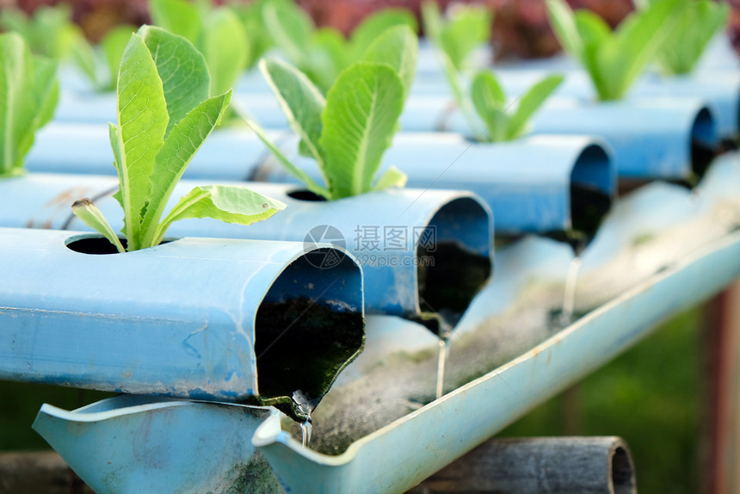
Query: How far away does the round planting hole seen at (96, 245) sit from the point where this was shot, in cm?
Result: 77 cm
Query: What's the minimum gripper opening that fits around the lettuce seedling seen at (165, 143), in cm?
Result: 12 cm
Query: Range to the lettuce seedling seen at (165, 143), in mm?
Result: 730 mm
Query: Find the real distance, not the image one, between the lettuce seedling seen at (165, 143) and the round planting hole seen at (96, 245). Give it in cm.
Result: 8 cm
